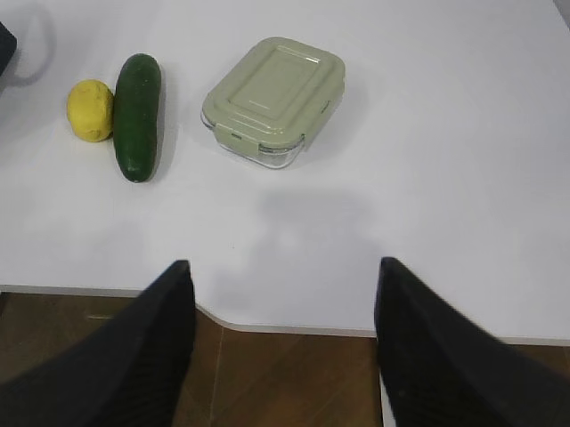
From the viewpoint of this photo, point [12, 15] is 57 cm away.
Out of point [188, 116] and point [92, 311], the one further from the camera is point [188, 116].
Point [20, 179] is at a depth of 42 cm.
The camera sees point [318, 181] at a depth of 43 cm.
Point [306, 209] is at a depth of 41 cm.
